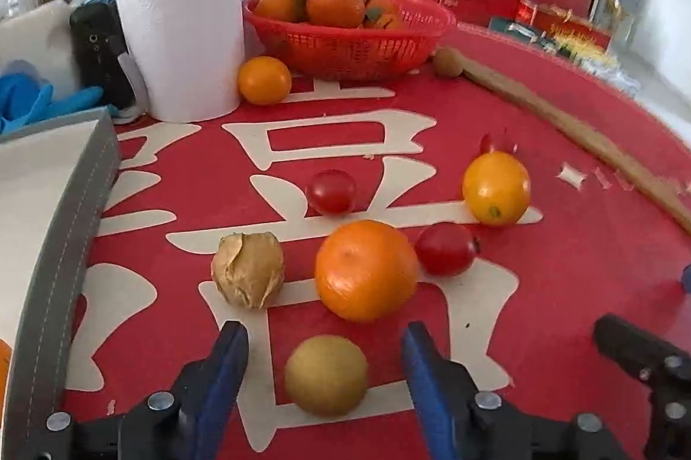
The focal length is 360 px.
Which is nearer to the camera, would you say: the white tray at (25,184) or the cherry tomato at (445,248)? Looks like the cherry tomato.
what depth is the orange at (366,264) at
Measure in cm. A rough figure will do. Close to 11 cm.
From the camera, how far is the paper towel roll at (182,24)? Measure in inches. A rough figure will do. Estimated at 6 in.
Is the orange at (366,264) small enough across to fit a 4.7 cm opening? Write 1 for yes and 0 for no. 1
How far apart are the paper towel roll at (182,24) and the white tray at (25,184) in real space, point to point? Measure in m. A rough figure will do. About 0.14 m, straight-line.
